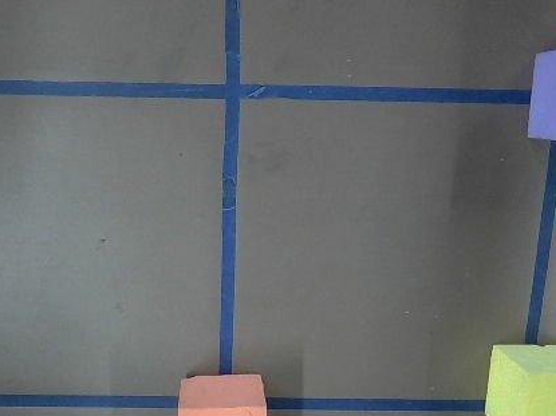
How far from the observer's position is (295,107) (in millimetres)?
451

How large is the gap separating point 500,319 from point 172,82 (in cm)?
30.5

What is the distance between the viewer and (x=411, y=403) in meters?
0.494

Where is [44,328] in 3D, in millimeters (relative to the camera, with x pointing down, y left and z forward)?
(92, 177, 459)

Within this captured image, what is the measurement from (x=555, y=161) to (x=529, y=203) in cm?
3.5

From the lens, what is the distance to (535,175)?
1.555 feet

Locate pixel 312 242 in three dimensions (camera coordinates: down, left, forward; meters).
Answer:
(0.026, -0.026, 0.467)

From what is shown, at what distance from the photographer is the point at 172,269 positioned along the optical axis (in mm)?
461

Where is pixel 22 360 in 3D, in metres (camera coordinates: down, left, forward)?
(0.117, 0.197, 0.462)

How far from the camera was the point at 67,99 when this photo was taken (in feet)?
1.429

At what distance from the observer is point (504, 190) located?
47.3cm

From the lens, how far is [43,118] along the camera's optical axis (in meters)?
0.436

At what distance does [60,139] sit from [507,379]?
36.9cm

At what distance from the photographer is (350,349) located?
483 millimetres

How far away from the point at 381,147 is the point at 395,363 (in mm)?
168

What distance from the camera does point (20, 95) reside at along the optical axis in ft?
1.418

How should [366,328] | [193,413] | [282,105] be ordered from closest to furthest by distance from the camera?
[193,413] → [282,105] → [366,328]

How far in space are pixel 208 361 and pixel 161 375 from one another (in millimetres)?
38

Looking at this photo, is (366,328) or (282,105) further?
(366,328)

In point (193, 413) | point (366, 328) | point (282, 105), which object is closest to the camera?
point (193, 413)

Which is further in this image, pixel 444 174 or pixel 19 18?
pixel 444 174

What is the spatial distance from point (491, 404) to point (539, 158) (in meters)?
0.191

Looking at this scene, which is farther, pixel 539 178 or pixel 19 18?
pixel 539 178
